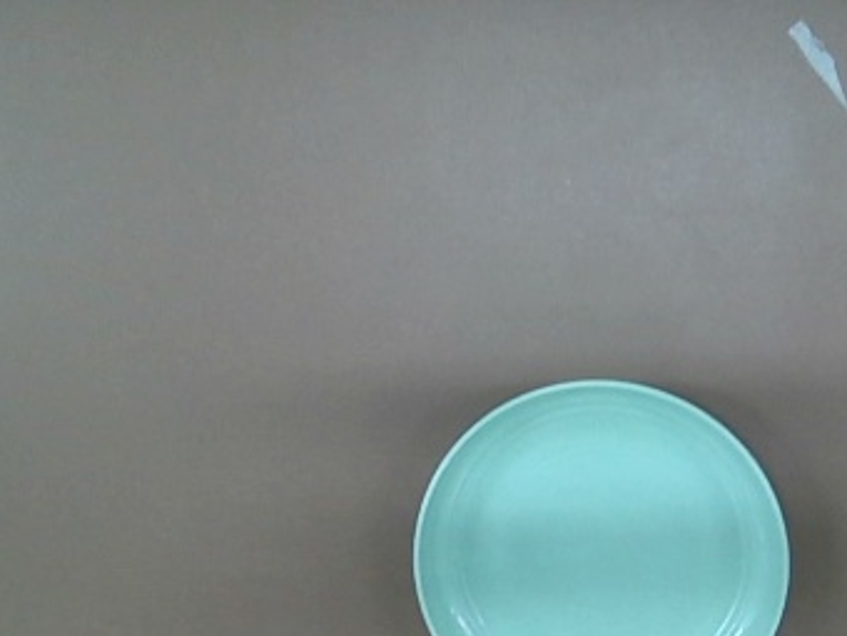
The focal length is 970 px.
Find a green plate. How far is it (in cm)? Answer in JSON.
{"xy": [604, 544], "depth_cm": 53.2}
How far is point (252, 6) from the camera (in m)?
0.517
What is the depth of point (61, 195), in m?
0.539
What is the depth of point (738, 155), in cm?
50.5
